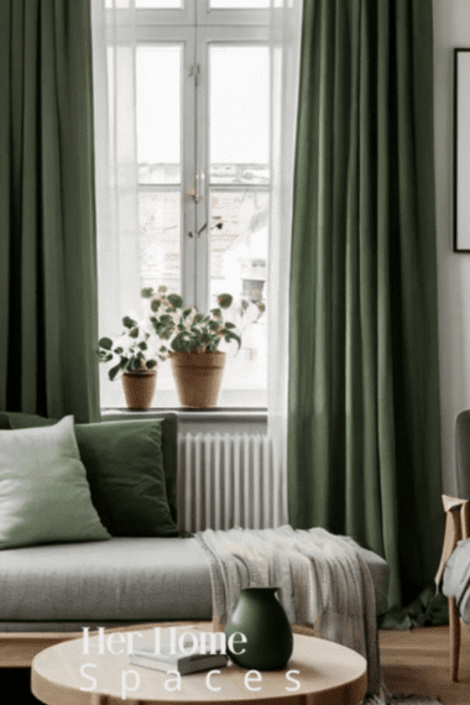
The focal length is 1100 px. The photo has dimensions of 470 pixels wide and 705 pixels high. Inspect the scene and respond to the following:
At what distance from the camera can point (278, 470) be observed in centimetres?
414

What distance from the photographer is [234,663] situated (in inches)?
96.9

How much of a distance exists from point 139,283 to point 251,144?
752 millimetres

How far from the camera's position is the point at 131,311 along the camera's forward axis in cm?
415

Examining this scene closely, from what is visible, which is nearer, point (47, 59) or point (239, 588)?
point (239, 588)

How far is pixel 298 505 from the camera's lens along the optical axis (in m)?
4.11

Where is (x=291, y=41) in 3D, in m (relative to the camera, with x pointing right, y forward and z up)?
(0.21, 4.10, 1.17)

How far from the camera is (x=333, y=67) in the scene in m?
4.05

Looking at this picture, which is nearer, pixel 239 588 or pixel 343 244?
pixel 239 588

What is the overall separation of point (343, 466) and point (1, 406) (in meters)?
1.28

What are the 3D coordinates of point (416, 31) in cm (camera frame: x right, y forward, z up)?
(68, 407, 120)

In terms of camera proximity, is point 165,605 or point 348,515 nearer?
point 165,605

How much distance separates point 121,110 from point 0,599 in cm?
190

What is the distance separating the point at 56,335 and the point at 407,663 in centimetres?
165

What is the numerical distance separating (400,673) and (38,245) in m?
1.94

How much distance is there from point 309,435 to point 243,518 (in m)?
0.41

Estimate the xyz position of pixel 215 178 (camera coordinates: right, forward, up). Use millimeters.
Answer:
(-77, 4363, 695)

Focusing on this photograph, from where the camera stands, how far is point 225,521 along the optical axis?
4181mm

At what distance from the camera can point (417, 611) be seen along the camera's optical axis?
4.09 meters

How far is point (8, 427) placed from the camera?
3.69 metres

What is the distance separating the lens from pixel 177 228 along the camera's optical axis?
4.35 meters
